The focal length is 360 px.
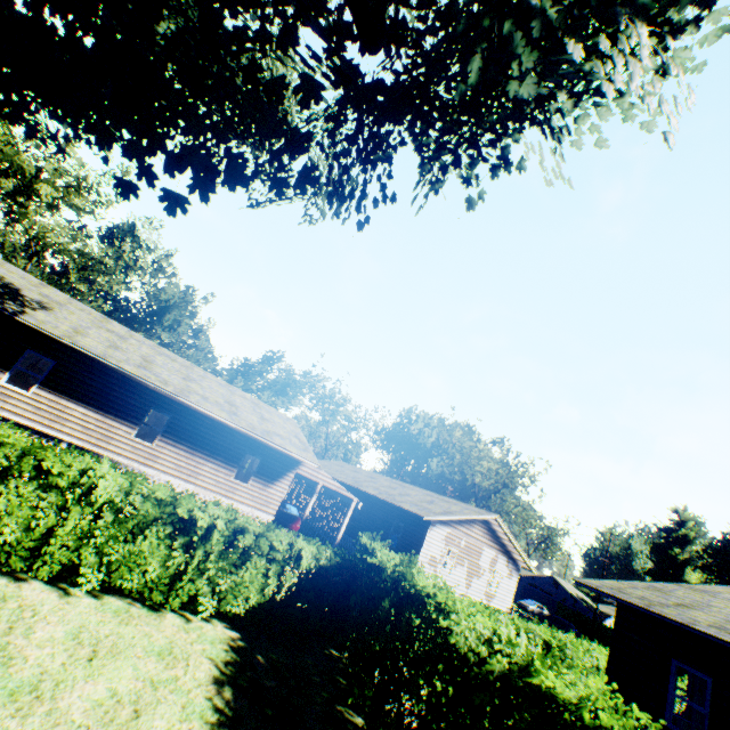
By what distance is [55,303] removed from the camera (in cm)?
1712

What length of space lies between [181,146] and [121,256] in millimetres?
45551

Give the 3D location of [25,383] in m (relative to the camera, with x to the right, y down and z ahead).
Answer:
(-20.45, 1.13, 22.00)

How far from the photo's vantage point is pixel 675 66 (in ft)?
22.6

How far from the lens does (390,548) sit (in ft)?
77.8

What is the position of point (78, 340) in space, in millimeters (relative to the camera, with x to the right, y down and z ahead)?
(-11734, -1003, 14930)

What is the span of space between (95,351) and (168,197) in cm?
959

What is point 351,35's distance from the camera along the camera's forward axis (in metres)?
8.16

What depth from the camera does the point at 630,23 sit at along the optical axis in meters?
6.56

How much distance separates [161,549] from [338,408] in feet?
186

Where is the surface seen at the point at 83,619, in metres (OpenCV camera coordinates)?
(-4.99, 4.53, 6.48)

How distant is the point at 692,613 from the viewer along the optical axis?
10203mm

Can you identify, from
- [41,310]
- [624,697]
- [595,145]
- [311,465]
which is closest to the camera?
[595,145]

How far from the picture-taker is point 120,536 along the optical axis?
291 inches

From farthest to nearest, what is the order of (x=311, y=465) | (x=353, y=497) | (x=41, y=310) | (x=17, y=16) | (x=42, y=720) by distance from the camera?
(x=353, y=497) → (x=311, y=465) → (x=41, y=310) → (x=17, y=16) → (x=42, y=720)

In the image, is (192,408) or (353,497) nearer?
(192,408)

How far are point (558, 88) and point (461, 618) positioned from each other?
9.90m

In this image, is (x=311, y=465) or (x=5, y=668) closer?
(x=5, y=668)

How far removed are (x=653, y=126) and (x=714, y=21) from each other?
195cm

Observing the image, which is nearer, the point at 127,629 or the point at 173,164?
the point at 127,629

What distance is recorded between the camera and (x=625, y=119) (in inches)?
303

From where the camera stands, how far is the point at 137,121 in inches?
303

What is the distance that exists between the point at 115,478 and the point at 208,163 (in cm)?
725
